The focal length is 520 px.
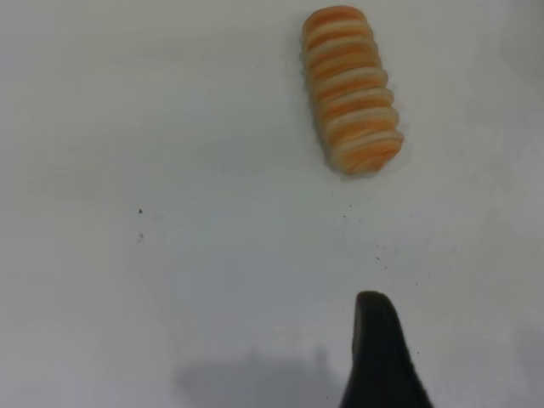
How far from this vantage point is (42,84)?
45.0 cm

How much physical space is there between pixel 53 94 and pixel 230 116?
15.2 centimetres

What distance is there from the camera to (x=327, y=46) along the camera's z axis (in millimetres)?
424

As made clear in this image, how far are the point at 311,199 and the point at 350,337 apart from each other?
11.2 cm

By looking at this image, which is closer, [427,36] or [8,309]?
[8,309]

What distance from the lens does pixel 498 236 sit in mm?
416

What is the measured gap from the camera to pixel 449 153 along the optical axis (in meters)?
0.436

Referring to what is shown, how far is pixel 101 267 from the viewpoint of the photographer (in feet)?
1.332

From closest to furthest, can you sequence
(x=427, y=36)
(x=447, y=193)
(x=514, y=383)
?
(x=514, y=383) < (x=447, y=193) < (x=427, y=36)

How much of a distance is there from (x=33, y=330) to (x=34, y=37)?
25.4cm

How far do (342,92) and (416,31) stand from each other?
0.115m

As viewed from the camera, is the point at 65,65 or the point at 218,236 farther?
the point at 65,65

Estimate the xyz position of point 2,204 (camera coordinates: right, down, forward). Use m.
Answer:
(-0.219, -0.005, 0.419)

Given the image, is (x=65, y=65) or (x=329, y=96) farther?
(x=65, y=65)

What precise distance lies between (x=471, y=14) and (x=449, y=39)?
34 millimetres

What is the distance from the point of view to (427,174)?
0.431 meters

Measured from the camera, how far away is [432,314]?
0.397m

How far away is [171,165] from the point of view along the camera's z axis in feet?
1.413

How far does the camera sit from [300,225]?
417mm

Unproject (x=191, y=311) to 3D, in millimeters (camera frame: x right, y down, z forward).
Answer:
(-65, 77, 397)

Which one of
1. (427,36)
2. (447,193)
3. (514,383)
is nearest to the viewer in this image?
(514,383)

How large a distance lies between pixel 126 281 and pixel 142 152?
10.8cm

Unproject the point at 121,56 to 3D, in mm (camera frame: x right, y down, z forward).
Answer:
(-136, -135, 459)
